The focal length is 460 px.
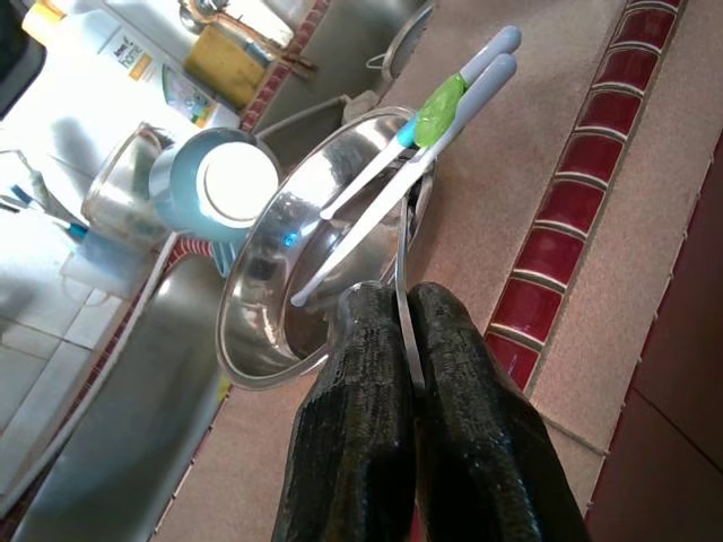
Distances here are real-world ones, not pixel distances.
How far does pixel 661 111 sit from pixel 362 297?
0.150 m

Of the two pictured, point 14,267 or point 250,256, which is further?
point 14,267

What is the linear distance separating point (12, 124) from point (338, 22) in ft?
1.353

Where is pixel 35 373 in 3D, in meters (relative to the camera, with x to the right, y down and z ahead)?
(-0.391, 0.121, 0.533)

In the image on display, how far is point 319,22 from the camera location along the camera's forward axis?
1.989 feet

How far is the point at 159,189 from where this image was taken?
33.5cm

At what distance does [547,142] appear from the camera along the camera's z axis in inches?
6.79

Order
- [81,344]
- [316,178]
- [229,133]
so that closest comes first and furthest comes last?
[316,178], [229,133], [81,344]

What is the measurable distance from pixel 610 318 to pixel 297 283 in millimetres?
158

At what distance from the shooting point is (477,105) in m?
0.149

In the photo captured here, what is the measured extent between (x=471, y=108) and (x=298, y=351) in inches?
5.50

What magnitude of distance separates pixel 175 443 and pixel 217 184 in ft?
1.272

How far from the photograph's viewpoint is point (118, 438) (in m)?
0.507

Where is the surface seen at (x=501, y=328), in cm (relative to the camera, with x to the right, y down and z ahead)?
(4.4, 1.9, 14.8)

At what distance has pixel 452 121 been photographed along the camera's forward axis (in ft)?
0.510

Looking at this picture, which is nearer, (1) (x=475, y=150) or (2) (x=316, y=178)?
(1) (x=475, y=150)

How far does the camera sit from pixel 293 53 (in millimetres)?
596

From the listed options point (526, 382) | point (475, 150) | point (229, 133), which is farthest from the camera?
point (229, 133)

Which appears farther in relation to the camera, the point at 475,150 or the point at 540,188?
the point at 475,150

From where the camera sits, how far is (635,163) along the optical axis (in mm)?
161

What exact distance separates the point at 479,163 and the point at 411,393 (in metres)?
0.147

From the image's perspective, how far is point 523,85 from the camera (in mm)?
199

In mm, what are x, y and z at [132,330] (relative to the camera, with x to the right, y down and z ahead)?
(-260, 66, 503)
